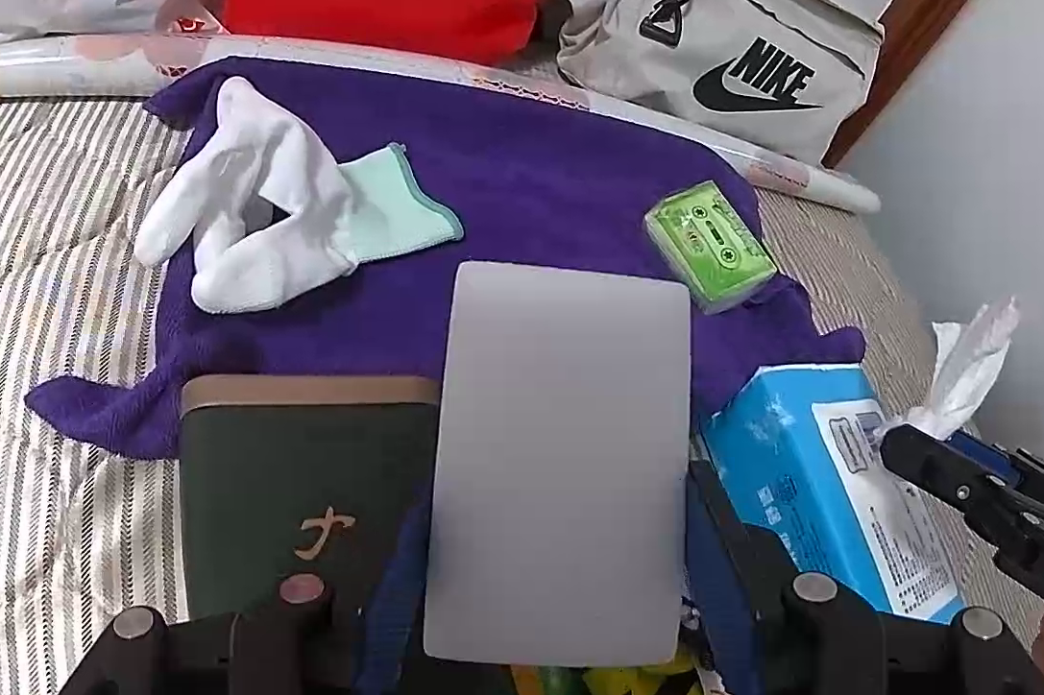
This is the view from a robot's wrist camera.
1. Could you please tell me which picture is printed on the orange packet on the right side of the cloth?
The packet is green, with a cassette tape design.
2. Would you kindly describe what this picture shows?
A gripper holds a flat grey rectangular object above a striped bed cover, where a purple cloth, various packages and other belongings are laid out.
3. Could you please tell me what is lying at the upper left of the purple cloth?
White gloves with mint-green cuffs
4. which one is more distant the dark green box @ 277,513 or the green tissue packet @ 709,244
the green tissue packet
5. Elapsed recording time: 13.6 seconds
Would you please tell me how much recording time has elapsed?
The elapsed recording time is 13.6 seconds.
